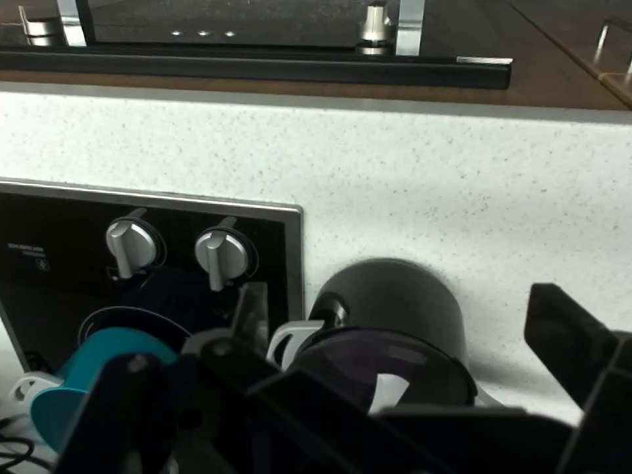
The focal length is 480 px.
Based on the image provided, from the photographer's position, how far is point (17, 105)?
0.34 metres

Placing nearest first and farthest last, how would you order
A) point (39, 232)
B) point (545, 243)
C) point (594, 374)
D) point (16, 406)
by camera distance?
point (594, 374) < point (545, 243) < point (39, 232) < point (16, 406)

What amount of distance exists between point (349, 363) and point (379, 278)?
6.5 centimetres

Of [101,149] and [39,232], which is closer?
[101,149]

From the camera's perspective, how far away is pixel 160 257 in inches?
14.98

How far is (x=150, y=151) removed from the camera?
0.34 metres

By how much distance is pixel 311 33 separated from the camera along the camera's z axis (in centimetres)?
52.5

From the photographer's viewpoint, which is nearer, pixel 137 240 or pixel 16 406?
pixel 137 240

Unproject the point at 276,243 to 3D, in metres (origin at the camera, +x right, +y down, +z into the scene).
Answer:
(-0.029, 0.005, 0.352)

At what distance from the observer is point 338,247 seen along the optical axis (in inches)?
13.75

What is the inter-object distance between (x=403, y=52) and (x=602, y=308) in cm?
26.4

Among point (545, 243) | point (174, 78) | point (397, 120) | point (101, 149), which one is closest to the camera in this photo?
point (397, 120)

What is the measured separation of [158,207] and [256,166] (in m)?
0.09

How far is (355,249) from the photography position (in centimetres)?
34.7

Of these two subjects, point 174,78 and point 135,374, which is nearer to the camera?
point 135,374

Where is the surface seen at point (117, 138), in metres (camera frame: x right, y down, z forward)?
(-0.141, -0.070, 0.339)

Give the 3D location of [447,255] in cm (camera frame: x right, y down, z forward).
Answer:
(9.0, 1.3, 33.5)

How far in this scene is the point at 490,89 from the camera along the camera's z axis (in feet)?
1.35

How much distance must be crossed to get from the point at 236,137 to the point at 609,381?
267mm

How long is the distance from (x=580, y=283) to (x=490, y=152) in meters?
0.11

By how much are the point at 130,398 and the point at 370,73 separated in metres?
0.38

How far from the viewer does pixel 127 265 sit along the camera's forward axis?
366 mm

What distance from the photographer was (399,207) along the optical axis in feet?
1.06
